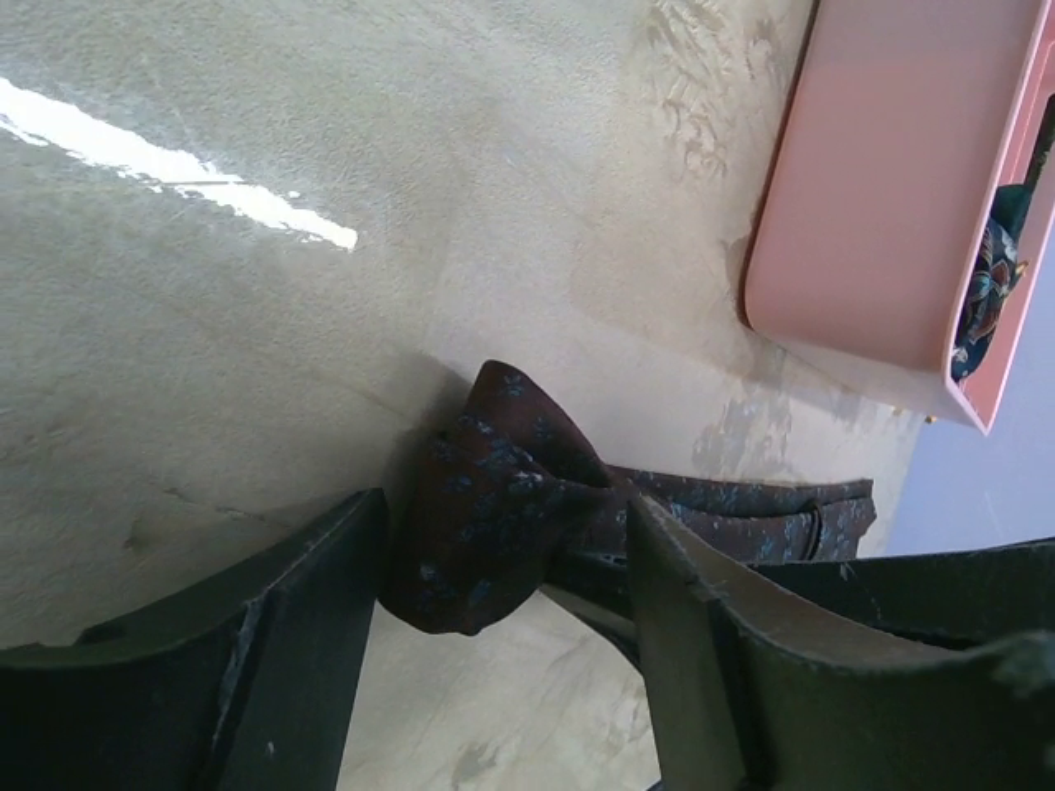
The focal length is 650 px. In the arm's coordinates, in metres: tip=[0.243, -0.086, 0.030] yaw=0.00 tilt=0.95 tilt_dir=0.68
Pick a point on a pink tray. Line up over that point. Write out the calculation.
Pink tray: pixel (920, 94)
Spot straight below the gripper: (502, 506)
Error right in the picture ≈ 0.191 m
Error up in the picture ≈ 0.106 m
Picture right, in the arm's axes = (cos(yaw), sin(yaw)) = (cos(0.00), sin(0.00)) = (1.000, 0.000)
Picture up, in the arm's axes = (-sin(yaw), cos(yaw)) = (0.000, 1.000)
Move = error right * picture right + error up * picture up = 0.191 * (1.000, 0.000) + 0.106 * (0.000, 1.000) = (0.191, 0.106) m
Goal = tip + move = (0.243, -0.086) + (0.191, 0.106) = (0.434, 0.020) m
Length of the move = sqrt(0.191^2 + 0.106^2) = 0.218 m
Lined up already (within 0.02 m)? 0.218 >= 0.02, so no
